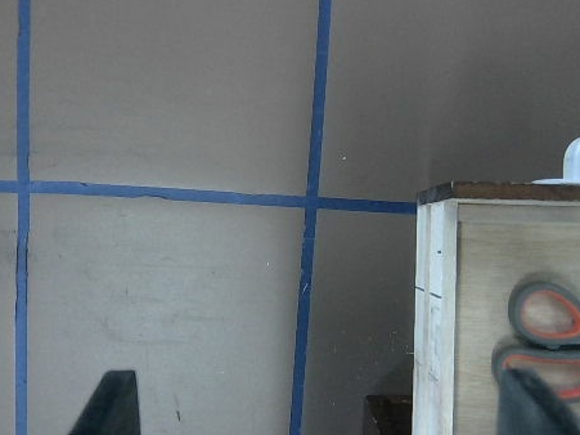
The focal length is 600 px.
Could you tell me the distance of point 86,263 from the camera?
0.497 m

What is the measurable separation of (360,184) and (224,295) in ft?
0.480

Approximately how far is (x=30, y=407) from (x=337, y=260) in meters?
0.292

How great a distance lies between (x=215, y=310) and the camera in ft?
1.655

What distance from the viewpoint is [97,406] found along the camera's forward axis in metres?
0.123

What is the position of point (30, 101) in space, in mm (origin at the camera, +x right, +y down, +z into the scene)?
(-210, -94, 482)

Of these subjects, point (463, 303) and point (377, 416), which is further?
point (377, 416)

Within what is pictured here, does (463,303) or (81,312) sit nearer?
(463,303)

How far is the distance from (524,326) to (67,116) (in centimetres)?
37.6

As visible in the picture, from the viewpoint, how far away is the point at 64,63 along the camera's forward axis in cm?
47.9

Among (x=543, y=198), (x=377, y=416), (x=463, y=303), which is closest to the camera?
(x=543, y=198)

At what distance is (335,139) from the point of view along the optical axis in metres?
0.492

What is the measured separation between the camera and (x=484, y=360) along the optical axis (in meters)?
0.392

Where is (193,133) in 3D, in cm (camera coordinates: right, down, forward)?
(-7.8, -6.8, 48.8)

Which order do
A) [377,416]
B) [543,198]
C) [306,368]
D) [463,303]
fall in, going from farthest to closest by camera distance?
[306,368] → [377,416] → [463,303] → [543,198]

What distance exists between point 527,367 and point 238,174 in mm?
258

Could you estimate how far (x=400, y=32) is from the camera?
19.08 inches

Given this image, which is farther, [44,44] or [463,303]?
[44,44]

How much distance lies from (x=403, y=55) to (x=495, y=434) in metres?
0.290

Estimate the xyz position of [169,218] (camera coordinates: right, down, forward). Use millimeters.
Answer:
(-100, 1, 495)

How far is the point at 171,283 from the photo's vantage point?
501mm

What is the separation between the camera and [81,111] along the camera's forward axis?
0.484 metres

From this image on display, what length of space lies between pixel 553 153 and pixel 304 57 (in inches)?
8.62
